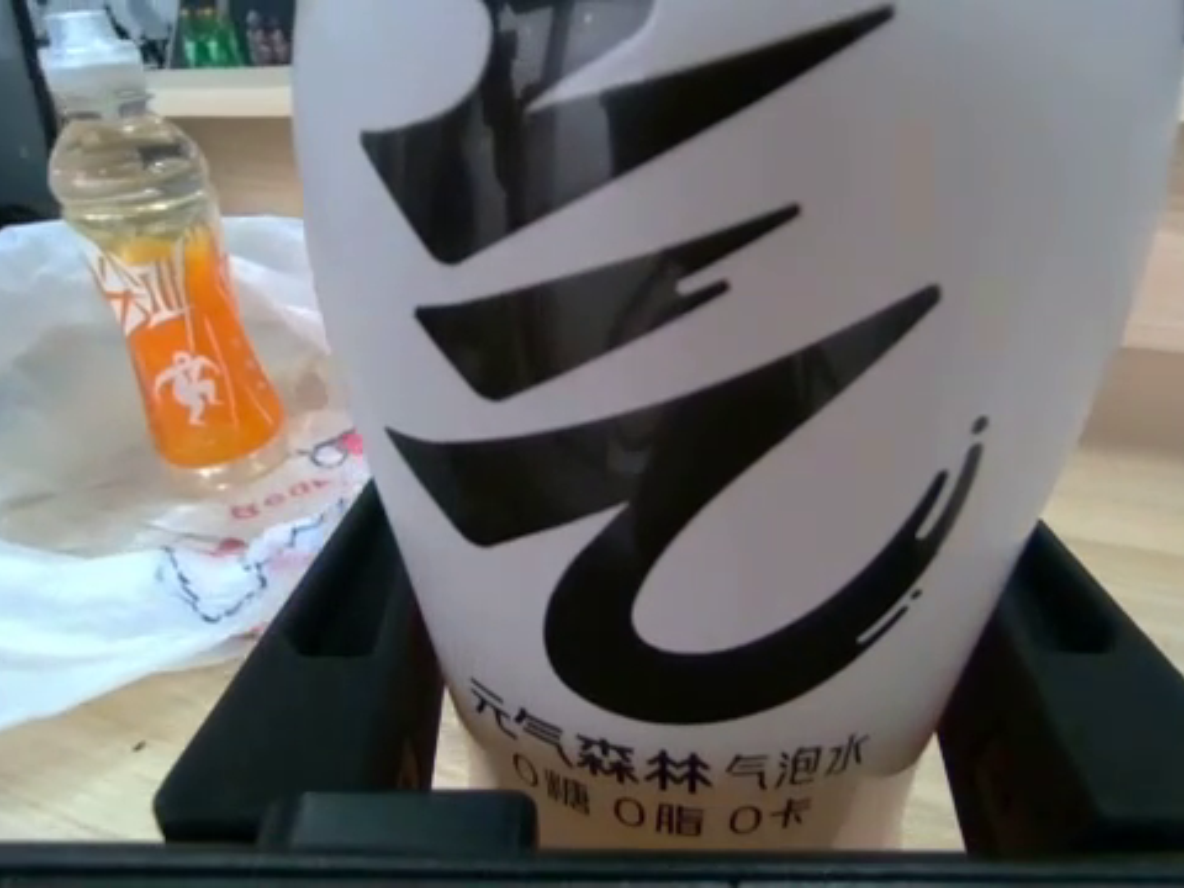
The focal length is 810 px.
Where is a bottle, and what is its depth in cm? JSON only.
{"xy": [129, 168], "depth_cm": 37.5}
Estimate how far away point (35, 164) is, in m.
0.63
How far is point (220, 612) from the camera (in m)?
0.33
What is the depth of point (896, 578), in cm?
6.6
